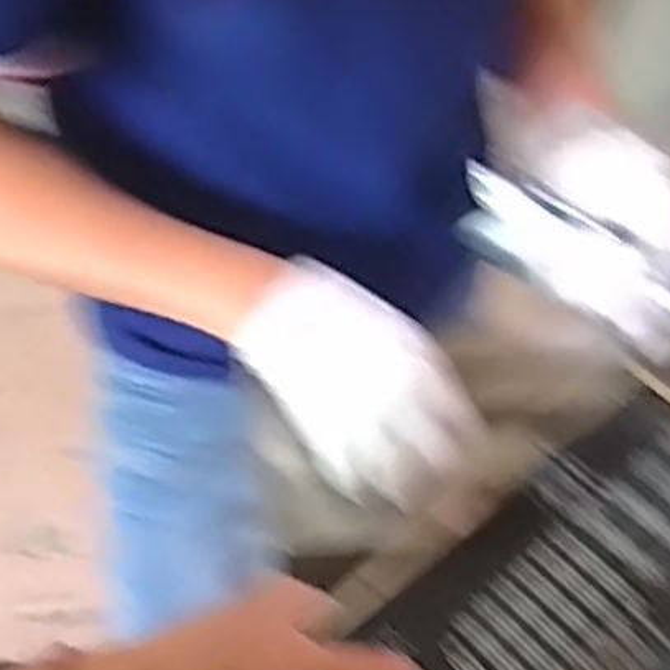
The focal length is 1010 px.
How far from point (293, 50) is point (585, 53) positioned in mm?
1816

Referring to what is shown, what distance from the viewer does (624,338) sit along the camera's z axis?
613 millimetres

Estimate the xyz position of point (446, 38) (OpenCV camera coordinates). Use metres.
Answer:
(0.064, -0.165, 0.611)

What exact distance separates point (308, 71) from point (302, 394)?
176 mm

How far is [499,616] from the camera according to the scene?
45.3 centimetres

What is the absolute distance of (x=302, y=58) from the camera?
565 mm

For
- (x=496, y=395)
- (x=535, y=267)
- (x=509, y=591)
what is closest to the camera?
(x=509, y=591)

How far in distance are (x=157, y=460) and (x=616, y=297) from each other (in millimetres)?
371

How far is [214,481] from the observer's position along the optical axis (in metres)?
0.783

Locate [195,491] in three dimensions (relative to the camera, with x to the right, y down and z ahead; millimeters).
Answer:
(-111, 125, 795)

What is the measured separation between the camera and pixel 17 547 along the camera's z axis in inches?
65.22

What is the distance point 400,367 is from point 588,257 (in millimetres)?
180

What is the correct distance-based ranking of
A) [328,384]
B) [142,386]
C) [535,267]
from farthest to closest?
[142,386] → [535,267] → [328,384]

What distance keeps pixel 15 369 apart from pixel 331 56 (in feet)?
4.414

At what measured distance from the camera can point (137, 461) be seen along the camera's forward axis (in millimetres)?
794

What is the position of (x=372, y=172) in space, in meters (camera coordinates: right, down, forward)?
(0.023, -0.097, 0.641)

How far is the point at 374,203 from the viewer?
0.651 m

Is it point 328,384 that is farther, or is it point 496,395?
point 496,395

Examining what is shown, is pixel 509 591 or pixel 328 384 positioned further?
pixel 328 384

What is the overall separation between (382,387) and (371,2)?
20.2cm

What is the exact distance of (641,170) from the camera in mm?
645

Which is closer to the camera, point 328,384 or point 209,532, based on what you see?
point 328,384

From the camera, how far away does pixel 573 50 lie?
2230mm
